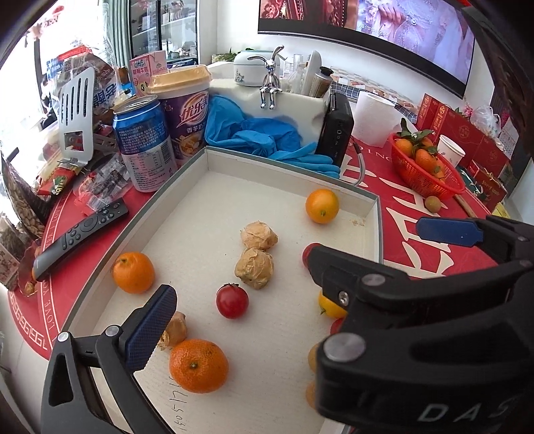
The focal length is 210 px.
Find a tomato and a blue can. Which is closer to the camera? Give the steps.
Tomato: at (232, 299), depth: about 13.1 cm
Blue can: at (140, 127), depth: about 16.5 cm
Depths: 13.1 < 16.5
Answer: tomato
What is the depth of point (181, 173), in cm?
20.2
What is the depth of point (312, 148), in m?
0.229
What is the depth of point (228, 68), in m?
0.244
